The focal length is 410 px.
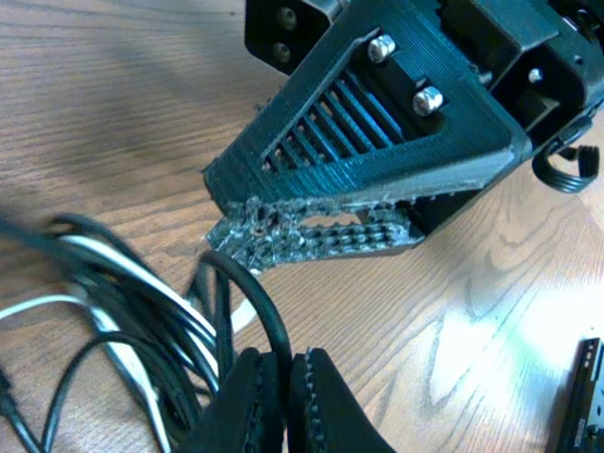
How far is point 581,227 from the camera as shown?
0.818 meters

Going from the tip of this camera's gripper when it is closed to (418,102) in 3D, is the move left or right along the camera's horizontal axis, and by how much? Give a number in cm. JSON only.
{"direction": "right", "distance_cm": 3.4}

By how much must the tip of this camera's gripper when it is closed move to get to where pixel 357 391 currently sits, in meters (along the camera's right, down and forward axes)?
(0.050, 0.102, 0.241)

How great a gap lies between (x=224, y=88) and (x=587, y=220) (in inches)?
32.30

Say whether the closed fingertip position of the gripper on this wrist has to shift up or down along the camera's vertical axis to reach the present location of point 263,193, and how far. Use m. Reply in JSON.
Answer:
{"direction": "up", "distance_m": 0.042}

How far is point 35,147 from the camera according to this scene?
258 millimetres

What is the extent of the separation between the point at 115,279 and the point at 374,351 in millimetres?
228

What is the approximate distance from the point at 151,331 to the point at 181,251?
6.6 cm

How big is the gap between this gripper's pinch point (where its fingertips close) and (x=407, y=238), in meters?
0.079

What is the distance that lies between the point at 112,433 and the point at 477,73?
24.6cm

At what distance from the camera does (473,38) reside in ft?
0.370

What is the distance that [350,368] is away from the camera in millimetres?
341

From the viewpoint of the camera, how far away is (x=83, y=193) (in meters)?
0.266

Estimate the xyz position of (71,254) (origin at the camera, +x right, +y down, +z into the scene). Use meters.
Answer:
(-0.141, 0.017, 0.242)

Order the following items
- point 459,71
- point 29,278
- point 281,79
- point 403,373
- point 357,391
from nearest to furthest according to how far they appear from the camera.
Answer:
point 459,71
point 29,278
point 357,391
point 403,373
point 281,79

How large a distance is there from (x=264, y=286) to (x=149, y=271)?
9.4 centimetres

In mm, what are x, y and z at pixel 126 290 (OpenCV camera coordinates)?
(-107, 39, 243)

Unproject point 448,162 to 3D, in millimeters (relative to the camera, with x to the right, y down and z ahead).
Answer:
(35, -15, 100)

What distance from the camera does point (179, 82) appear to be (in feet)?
1.161

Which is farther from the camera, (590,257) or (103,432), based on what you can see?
(590,257)

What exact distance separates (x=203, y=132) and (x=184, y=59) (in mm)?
78

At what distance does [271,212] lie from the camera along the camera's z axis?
0.107 metres

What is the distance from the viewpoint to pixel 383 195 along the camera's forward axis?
4.19 inches

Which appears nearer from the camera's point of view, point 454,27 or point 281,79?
point 454,27

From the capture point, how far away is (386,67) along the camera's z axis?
109 mm

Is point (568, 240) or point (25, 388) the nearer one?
point (25, 388)

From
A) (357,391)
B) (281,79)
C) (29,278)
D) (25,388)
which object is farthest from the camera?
(281,79)
